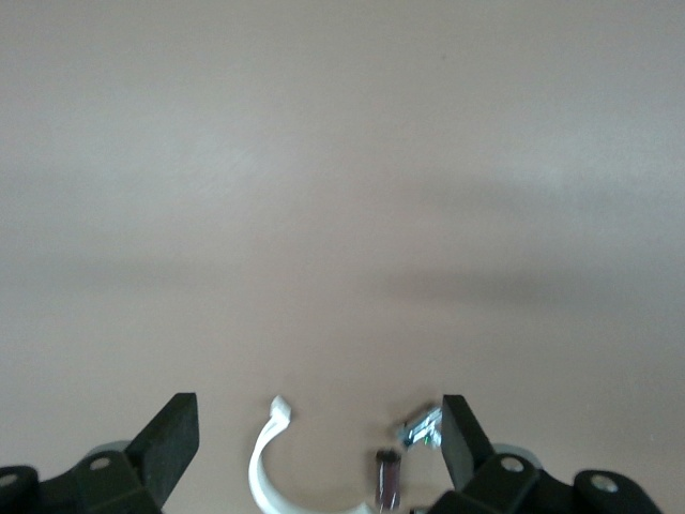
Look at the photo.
> What's the camera's distance to the spot at pixel <390, 356>?
(a) 65.3 centimeters
(b) 46.3 centimeters
b
> Would the spot at pixel <629, 88> be more than 30 centimeters from the camera in this shot?
(a) Yes
(b) No
a
> From the camera, how far is the spot at pixel <162, 371>?
(a) 24.9 centimeters
(b) 169.9 centimeters
(c) 89.6 centimeters
(d) 47.2 centimeters
d
> Does the camera see the spot at pixel <141, 352> at a greater distance than the spot at pixel <633, 19>?
(a) No
(b) Yes
b
